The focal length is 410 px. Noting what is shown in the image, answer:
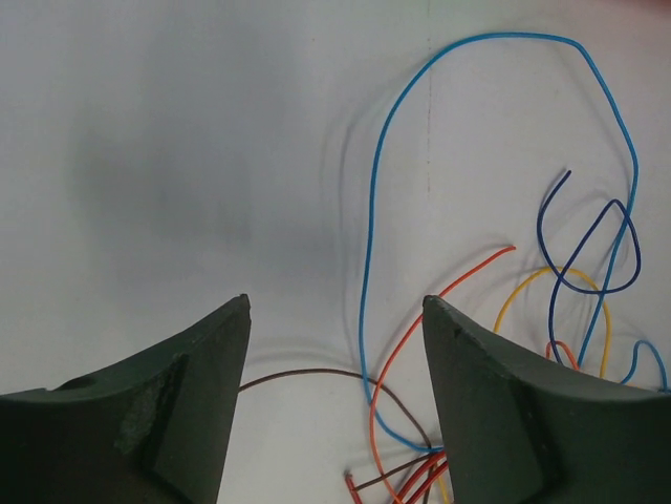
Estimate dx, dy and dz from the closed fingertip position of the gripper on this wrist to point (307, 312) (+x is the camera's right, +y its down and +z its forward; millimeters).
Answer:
(-12, 7, 30)

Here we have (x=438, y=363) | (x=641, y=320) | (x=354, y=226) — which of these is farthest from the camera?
(x=641, y=320)

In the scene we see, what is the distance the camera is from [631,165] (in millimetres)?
210

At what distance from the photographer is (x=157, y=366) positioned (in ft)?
0.277

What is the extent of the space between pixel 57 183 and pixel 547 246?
216mm

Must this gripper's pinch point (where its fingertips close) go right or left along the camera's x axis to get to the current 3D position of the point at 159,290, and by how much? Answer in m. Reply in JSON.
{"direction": "left", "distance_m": 0.069}

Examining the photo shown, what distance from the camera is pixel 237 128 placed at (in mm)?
158

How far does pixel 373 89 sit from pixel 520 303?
128mm

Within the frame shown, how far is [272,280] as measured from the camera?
0.173 m

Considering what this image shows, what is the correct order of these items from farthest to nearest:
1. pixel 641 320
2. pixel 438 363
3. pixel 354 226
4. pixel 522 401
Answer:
pixel 641 320, pixel 354 226, pixel 438 363, pixel 522 401

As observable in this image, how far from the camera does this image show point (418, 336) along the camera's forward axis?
19.7cm

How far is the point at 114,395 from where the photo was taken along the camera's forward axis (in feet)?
0.210

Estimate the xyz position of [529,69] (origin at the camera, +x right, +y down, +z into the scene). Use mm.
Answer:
(87, -84, 185)

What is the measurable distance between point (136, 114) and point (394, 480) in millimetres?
205

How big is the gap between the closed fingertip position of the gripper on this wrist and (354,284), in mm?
35

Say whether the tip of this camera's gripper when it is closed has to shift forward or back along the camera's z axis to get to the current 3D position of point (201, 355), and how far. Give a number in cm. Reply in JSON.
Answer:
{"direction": "back", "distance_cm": 4.9}

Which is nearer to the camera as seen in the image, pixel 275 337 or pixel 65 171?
pixel 65 171

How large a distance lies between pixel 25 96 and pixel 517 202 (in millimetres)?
203

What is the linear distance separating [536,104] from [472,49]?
0.134 ft

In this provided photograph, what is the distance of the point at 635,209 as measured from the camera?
21.6 cm

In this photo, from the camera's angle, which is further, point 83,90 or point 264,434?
point 264,434

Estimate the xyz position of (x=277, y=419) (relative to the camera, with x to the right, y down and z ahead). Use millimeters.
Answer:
(-28, 75, 186)

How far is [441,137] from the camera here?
18.0 cm

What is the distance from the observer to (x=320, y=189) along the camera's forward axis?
0.171 meters

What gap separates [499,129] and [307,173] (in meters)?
0.092

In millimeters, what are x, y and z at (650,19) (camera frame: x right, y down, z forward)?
(150, -113, 196)
